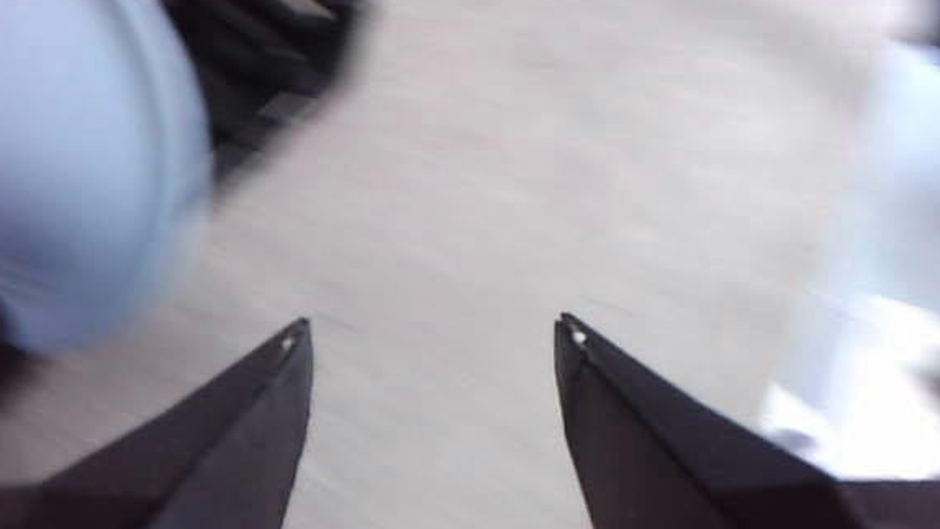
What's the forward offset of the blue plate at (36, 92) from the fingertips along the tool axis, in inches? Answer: About 6.9 inches along the axis.
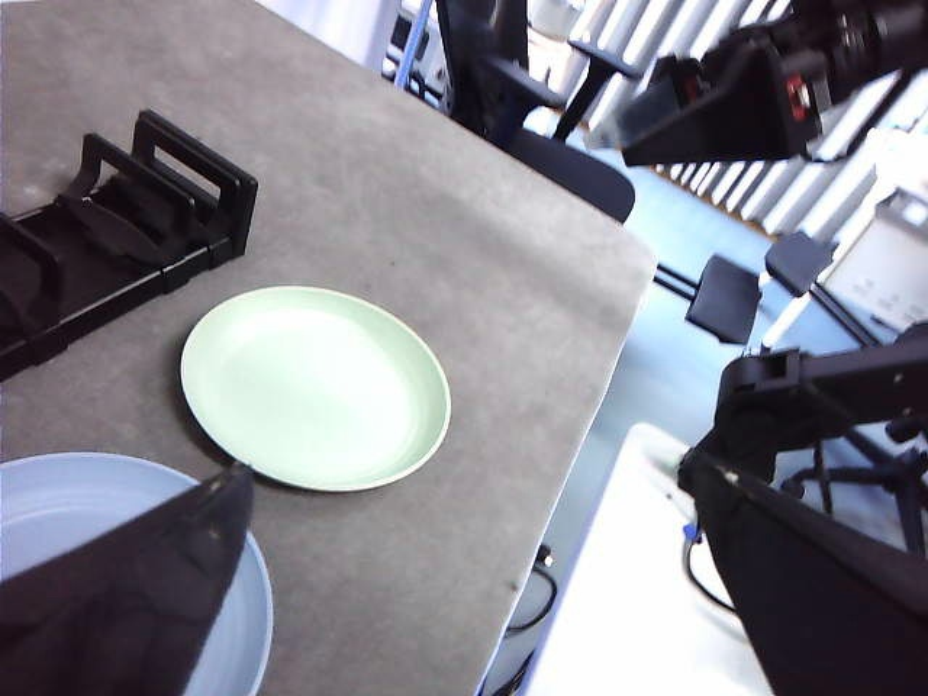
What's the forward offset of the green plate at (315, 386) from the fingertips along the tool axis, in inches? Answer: About 14.1 inches along the axis.
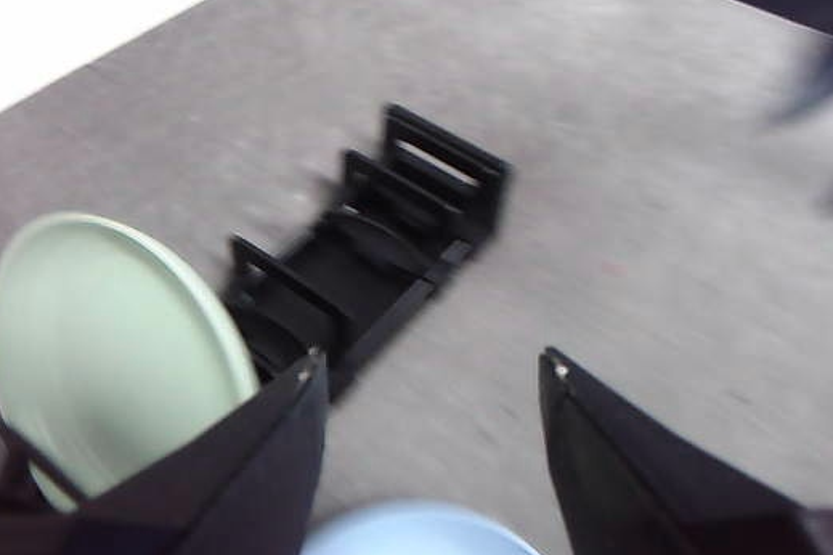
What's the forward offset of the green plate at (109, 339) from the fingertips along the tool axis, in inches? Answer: About 9.5 inches along the axis.
